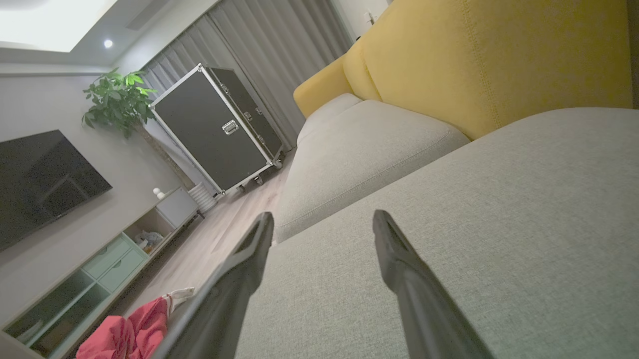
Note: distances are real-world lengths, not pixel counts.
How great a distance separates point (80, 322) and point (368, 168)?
220.9cm

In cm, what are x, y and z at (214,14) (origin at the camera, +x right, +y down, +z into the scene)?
(-127.6, -225.6, 293.4)

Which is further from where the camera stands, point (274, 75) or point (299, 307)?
point (274, 75)

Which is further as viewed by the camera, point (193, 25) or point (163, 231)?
point (193, 25)

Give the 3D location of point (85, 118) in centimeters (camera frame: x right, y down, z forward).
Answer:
(-247.3, -85.2, 251.3)

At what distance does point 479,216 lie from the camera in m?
0.260

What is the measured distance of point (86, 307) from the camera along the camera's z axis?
1671mm

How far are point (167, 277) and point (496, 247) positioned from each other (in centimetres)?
225.3

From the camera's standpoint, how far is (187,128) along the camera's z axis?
2.473 metres

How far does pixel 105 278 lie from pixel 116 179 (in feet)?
4.100

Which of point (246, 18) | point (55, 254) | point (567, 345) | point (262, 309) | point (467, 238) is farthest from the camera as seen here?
point (246, 18)

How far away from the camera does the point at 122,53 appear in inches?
119.62

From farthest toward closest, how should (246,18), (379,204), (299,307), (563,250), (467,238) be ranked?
(246,18), (379,204), (299,307), (467,238), (563,250)

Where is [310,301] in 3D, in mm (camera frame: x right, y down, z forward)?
(-11, 119, 286)

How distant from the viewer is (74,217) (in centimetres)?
203.6

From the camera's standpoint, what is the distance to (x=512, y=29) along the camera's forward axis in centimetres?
41.7

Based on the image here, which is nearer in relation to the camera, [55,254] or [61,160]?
[55,254]

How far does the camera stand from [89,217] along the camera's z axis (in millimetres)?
2141

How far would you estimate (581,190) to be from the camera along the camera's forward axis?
221 millimetres

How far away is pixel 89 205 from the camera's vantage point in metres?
2.191

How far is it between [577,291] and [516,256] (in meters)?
0.047

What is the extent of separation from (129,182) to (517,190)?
10.944 ft

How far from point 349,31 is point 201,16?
1800 mm
